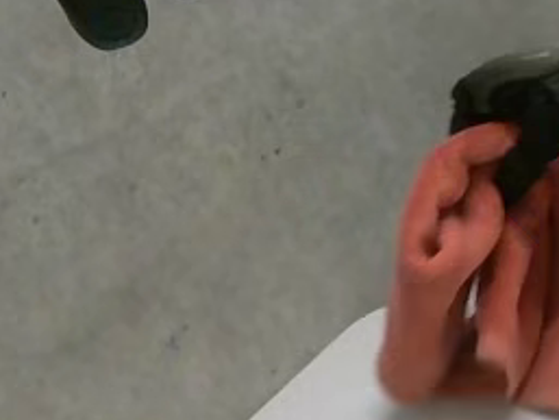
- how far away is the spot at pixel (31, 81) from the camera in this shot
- 78.9 centimeters
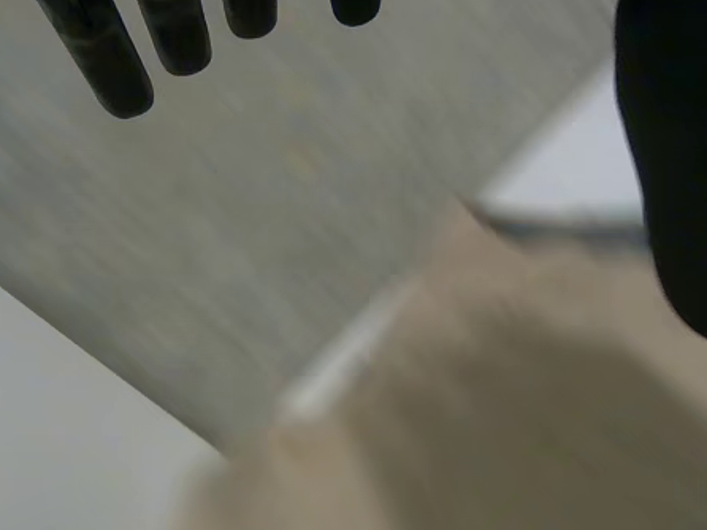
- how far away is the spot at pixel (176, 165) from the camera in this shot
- 54.4 centimeters
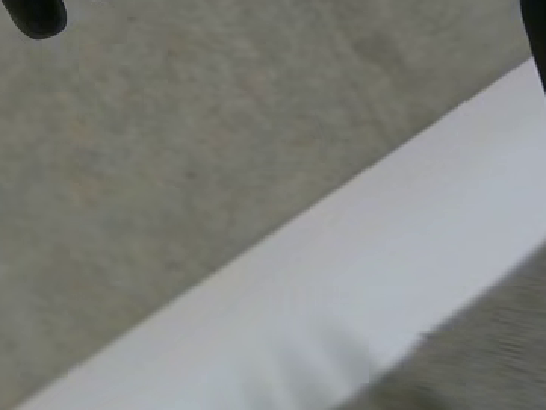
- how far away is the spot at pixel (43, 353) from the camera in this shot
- 60.3 centimeters
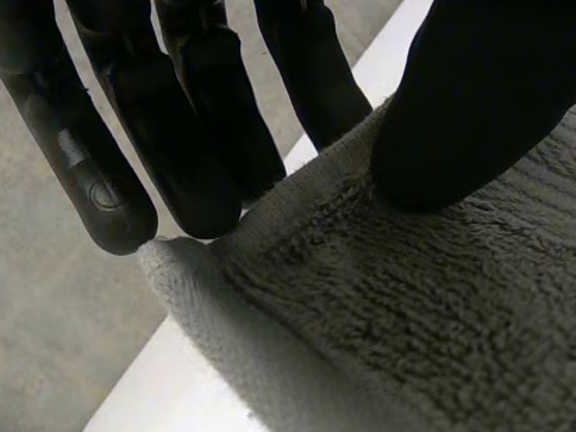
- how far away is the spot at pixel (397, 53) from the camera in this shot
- 53.6 centimeters
